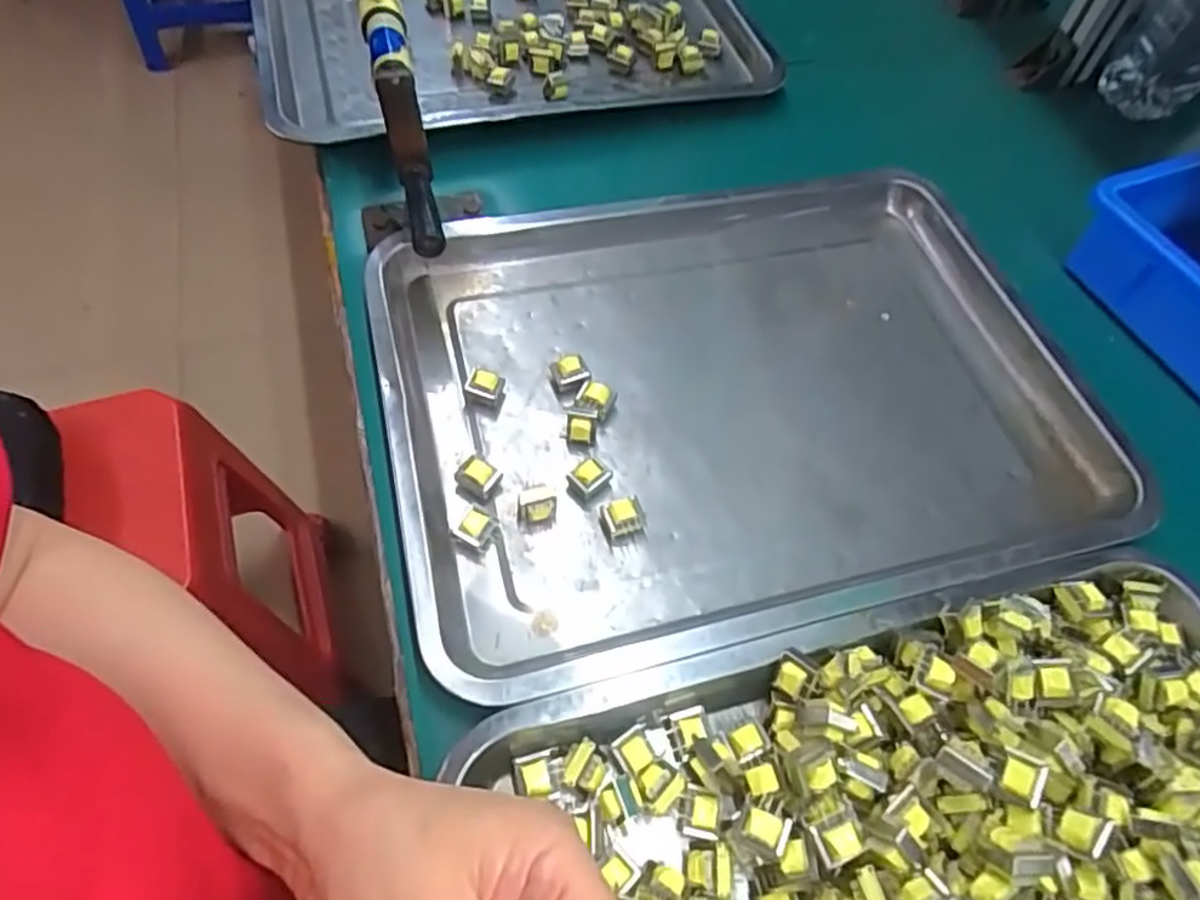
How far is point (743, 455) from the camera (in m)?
0.412
